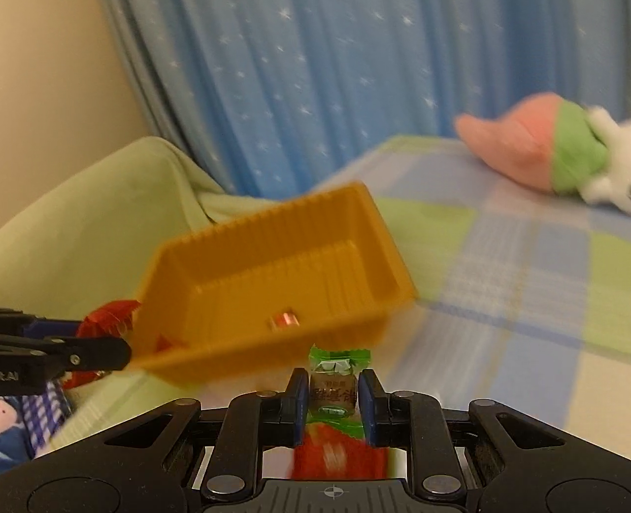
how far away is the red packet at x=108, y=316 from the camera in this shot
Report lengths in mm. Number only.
199
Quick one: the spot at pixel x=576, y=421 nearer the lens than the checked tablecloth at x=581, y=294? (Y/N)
Y
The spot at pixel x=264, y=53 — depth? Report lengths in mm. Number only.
910
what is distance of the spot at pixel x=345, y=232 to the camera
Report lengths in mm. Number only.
437
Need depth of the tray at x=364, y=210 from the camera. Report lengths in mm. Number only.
377
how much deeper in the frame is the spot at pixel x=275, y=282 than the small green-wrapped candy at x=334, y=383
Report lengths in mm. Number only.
293
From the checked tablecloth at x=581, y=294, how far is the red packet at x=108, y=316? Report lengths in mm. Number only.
388
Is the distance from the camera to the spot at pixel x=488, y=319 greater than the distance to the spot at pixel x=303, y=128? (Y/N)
N
